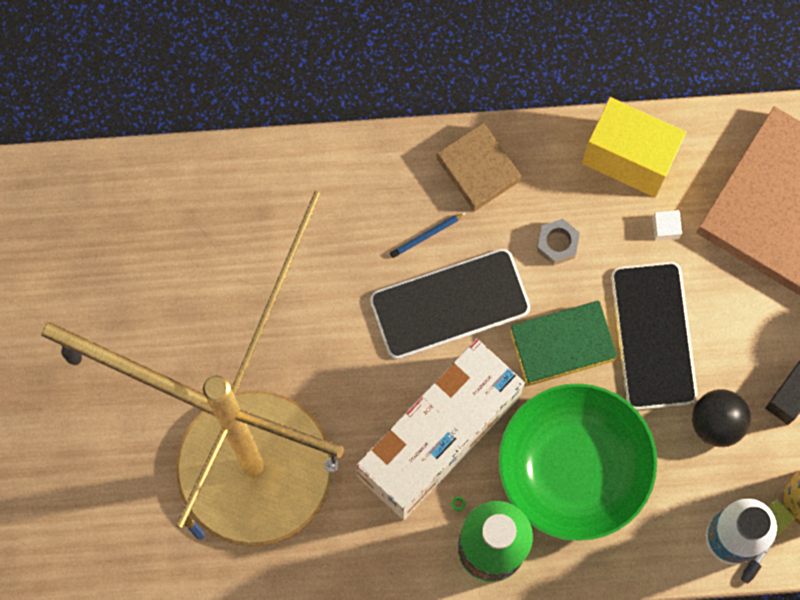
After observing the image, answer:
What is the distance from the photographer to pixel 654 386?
2.211 m

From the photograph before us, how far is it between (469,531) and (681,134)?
1.457 ft

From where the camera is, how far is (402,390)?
2.218 metres

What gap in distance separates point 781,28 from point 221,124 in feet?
2.663

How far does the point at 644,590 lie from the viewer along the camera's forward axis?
2.180m

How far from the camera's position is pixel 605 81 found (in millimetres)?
3212

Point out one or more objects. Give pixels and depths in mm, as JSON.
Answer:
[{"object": "block", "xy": [667, 225], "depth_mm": 2228}, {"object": "bowl", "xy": [578, 461], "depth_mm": 2200}]

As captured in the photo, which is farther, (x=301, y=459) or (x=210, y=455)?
(x=301, y=459)

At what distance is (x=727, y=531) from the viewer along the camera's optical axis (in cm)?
208.6

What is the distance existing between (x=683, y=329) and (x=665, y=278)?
5.4 centimetres

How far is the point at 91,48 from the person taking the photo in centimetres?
321.9

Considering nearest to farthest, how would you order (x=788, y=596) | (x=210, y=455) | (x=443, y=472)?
(x=210, y=455), (x=443, y=472), (x=788, y=596)

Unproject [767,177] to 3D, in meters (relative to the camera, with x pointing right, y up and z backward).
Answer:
(0.364, 0.121, -2.232)

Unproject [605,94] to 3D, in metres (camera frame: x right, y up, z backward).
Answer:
(0.292, 0.292, -3.208)

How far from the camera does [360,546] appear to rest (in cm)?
218.7

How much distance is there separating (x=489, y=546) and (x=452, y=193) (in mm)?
397

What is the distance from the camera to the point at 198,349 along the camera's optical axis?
7.302 feet
